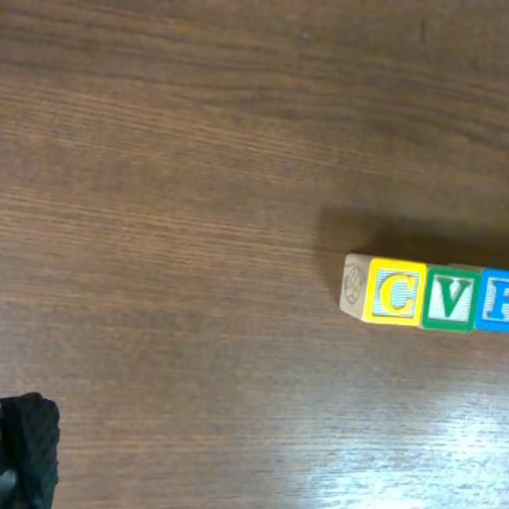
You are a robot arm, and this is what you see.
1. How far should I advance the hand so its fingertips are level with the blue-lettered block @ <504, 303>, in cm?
~12.3 cm.
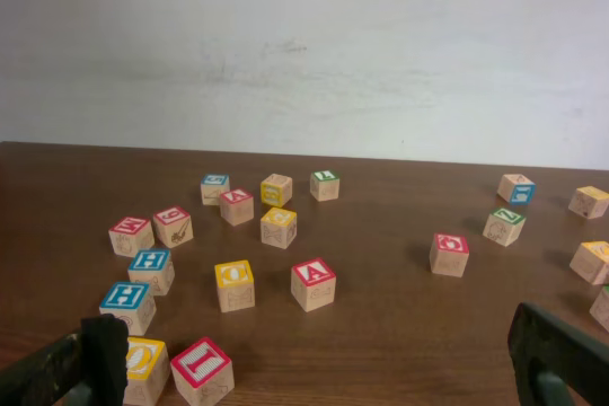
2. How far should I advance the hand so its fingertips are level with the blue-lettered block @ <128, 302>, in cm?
~15.5 cm.
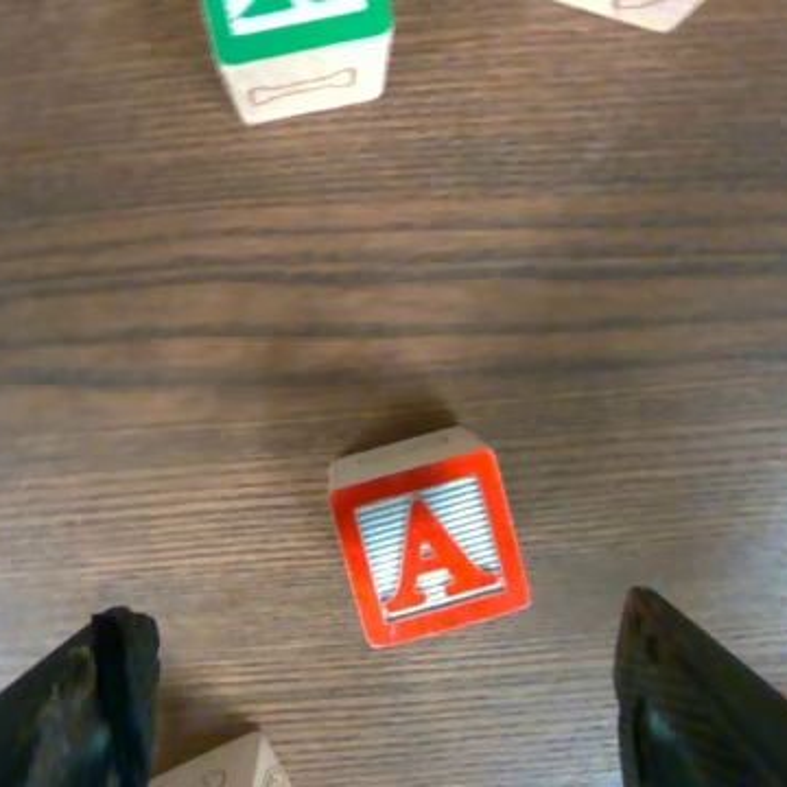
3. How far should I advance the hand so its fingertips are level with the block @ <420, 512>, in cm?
~3.2 cm.
